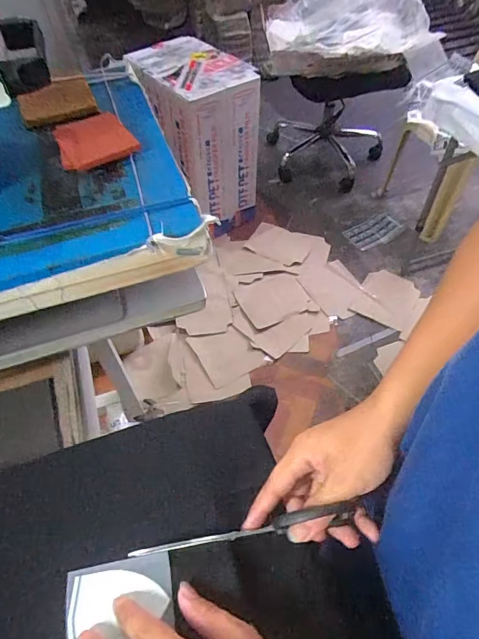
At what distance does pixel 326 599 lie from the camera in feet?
1.22

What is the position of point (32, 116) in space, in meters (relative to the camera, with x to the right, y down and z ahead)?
(-0.263, -0.257, 0.525)

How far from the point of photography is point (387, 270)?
1.85 meters

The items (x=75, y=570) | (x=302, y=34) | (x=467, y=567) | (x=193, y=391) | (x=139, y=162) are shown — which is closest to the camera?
(x=467, y=567)

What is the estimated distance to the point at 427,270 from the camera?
1826 millimetres

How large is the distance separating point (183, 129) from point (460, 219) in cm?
145.8

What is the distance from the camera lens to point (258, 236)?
1.94 metres

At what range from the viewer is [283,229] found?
197.8 cm

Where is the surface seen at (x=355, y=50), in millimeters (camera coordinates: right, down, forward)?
(500, -1160, 1784)

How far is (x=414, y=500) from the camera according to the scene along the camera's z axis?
29.3cm

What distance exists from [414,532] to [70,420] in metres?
0.41

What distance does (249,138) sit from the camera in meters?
1.72

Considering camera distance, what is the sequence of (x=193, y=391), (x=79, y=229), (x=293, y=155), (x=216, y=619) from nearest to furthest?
(x=216, y=619), (x=79, y=229), (x=193, y=391), (x=293, y=155)

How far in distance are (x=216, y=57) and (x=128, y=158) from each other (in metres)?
1.45

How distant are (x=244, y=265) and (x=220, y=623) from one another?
62.67 inches

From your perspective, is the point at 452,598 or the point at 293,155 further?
the point at 293,155

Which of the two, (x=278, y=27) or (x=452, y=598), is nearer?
(x=452, y=598)

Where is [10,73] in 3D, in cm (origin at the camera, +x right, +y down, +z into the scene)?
(-20.9, -22.4, 37.7)

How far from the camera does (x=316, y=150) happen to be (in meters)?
2.27

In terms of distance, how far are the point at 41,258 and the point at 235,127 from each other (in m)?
1.43

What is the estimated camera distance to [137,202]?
439 mm

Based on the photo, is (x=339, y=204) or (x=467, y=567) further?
(x=339, y=204)

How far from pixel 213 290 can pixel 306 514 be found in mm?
1426
